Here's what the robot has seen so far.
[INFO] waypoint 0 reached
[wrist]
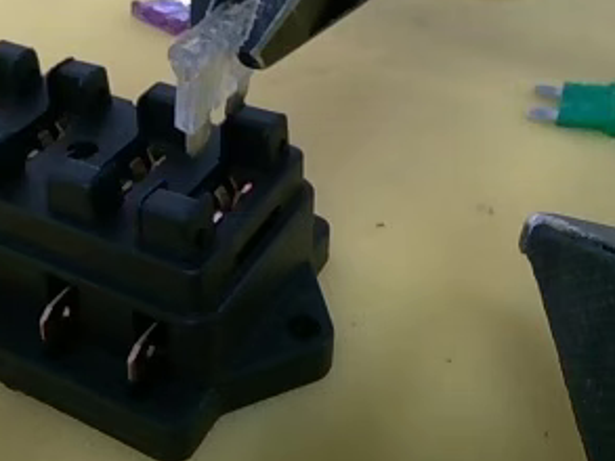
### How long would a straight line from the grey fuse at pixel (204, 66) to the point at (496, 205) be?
3.4 inches

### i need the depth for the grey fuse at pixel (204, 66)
4.1 inches

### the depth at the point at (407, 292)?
6.0 inches

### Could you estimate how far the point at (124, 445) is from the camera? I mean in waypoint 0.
4.8 inches

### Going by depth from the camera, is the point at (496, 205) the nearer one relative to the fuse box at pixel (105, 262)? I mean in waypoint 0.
No

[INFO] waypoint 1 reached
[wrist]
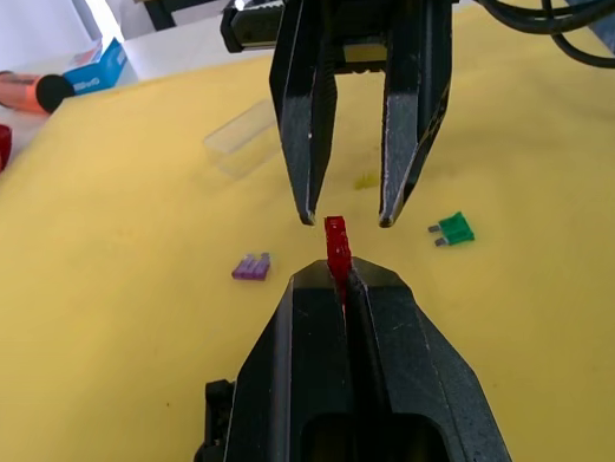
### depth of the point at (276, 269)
9.7 inches

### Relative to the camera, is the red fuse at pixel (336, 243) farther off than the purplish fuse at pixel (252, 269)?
No

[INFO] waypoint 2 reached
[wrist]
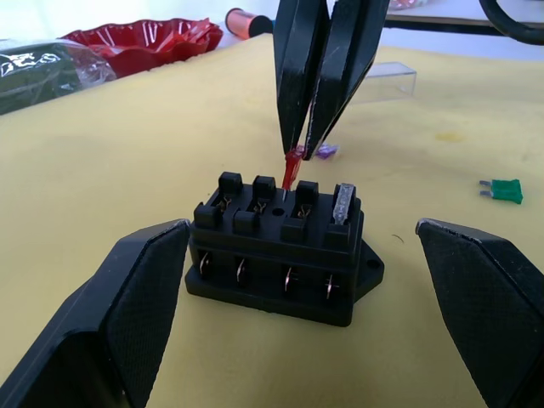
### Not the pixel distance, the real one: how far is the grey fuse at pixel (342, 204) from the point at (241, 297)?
2.0 inches

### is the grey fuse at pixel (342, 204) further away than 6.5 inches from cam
No

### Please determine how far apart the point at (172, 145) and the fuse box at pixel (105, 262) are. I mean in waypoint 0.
0.9 inches

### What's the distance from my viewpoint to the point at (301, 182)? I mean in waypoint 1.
4.7 inches

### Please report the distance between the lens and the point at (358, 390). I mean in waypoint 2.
4.1 inches

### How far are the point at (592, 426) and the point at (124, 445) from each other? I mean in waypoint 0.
2.5 inches

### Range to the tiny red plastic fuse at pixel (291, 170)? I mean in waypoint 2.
5.4 inches

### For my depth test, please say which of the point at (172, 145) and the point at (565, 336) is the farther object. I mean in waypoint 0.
The point at (172, 145)

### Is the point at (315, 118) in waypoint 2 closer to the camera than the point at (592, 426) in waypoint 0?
No

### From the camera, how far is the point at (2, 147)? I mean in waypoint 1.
17.4 inches

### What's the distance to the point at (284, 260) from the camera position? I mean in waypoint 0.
5.1 inches

